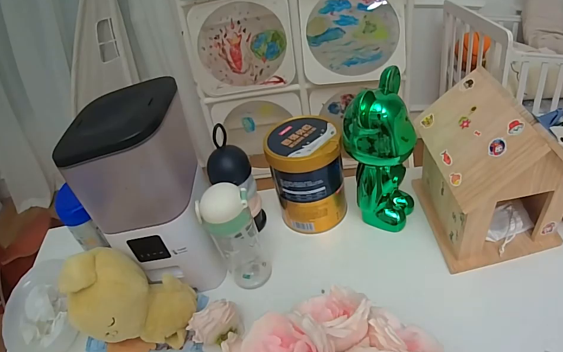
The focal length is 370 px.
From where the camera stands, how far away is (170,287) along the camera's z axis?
515 mm

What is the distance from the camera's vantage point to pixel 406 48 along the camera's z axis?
1.50m

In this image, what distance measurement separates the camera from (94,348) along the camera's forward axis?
53.8 centimetres

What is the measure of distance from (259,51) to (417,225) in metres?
1.20

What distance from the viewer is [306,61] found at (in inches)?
62.14

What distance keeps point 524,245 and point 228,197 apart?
49.1 cm

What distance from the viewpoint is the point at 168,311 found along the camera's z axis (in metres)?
0.49

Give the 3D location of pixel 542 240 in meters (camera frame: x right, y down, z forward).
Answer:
(0.449, 0.108, 0.510)

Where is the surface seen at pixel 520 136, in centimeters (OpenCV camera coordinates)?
(31.2, -5.9, 40.8)

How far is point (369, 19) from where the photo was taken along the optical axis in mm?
1474

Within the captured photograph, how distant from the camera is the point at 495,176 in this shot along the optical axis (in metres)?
0.41

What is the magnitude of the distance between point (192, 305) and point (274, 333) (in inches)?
12.92

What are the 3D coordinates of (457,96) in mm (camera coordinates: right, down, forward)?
(286, -139, 552)

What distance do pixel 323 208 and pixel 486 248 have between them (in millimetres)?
287

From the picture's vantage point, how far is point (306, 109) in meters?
1.73

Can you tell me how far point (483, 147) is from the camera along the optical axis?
1.503 ft
